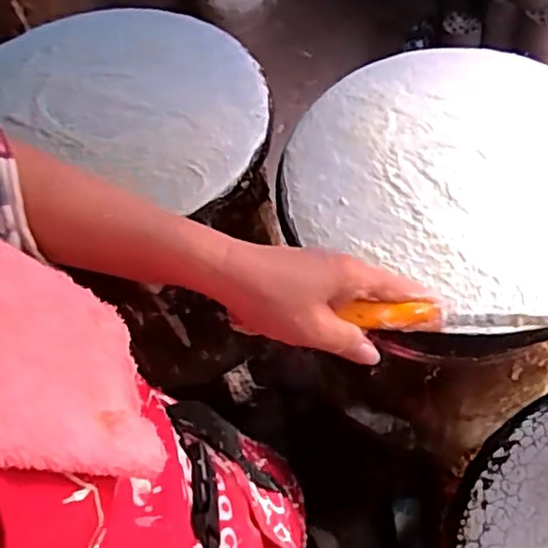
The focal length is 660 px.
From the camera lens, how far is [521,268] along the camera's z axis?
23.65 inches

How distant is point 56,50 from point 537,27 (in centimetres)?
123.0

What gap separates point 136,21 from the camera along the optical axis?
87.8 centimetres

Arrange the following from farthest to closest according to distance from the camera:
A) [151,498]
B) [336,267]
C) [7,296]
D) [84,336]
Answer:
[336,267], [151,498], [84,336], [7,296]

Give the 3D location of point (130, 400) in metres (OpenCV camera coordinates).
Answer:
(-0.060, 0.054, 0.286)

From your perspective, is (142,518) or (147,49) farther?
(147,49)

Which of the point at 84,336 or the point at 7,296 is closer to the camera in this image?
the point at 7,296

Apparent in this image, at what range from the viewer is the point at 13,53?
879 mm

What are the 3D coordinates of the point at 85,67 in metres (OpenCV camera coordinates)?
(-0.222, -0.246, 0.819)

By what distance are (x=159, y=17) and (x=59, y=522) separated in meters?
0.773

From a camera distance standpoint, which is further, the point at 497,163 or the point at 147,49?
the point at 147,49

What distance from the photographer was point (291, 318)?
39.7 cm

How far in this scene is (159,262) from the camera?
40.2cm

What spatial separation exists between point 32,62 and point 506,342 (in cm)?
65.7

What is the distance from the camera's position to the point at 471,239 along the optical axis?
0.614m

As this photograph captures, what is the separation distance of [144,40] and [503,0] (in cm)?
111.5

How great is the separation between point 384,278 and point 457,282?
0.675ft

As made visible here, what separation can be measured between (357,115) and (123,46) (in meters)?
0.316

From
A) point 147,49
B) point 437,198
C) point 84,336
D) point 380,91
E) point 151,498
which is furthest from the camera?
point 147,49

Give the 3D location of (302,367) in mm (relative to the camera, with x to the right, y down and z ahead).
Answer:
(44, 140, 982)

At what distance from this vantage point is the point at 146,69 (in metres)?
0.801

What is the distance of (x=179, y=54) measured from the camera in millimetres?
817

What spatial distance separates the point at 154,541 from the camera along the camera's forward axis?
289mm
